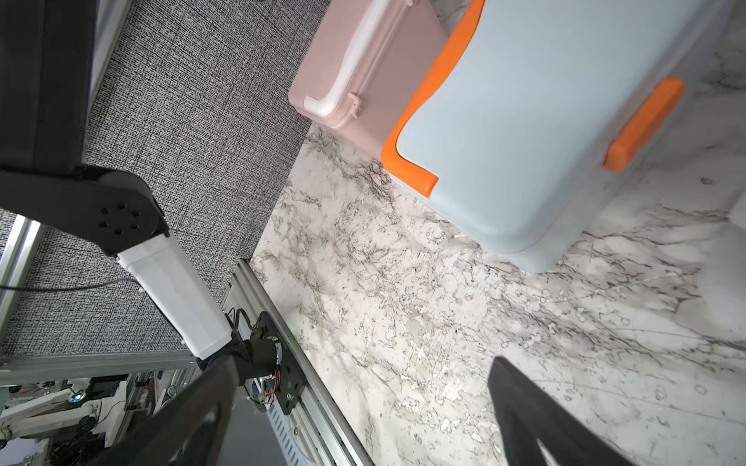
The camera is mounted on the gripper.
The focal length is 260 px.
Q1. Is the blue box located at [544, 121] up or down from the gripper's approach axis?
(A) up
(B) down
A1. A

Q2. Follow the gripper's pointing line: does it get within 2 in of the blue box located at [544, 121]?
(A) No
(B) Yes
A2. A

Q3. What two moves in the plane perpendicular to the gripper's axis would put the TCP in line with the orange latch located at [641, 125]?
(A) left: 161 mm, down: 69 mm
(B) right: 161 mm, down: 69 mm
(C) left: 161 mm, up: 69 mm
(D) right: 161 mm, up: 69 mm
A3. D

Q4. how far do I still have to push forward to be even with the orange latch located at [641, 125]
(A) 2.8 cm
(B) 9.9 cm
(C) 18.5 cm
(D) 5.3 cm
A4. B

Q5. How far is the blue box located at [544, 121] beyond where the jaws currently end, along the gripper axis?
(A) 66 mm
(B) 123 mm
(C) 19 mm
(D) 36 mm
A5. B

